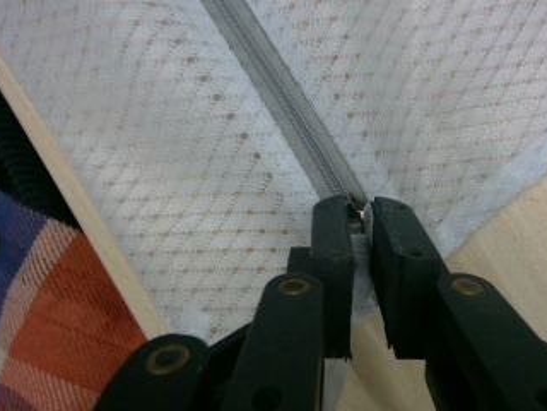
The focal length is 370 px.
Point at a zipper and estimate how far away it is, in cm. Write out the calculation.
Location: (299, 124)
Edges: (271, 109), (301, 90)
Size in pixels = sqrt((301 - 271)**2 + (109 - 90)**2) = 36 px
Actual size ~ 1.1 cm
Depth = focal length * actual size / size in pixels = 370 * 1.1 / 36 = 11.3 cm
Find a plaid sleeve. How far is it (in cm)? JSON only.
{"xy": [53, 334], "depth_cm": 12.3}
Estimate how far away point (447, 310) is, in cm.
6.6
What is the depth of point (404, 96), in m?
0.13
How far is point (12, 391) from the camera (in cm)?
12.3
